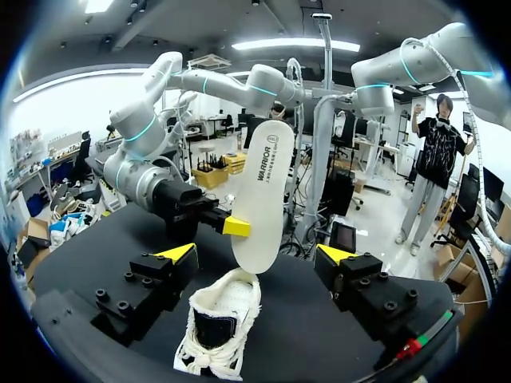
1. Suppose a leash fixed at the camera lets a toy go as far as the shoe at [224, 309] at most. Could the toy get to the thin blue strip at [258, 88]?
No
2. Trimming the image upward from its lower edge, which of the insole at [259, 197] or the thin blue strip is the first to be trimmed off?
The insole
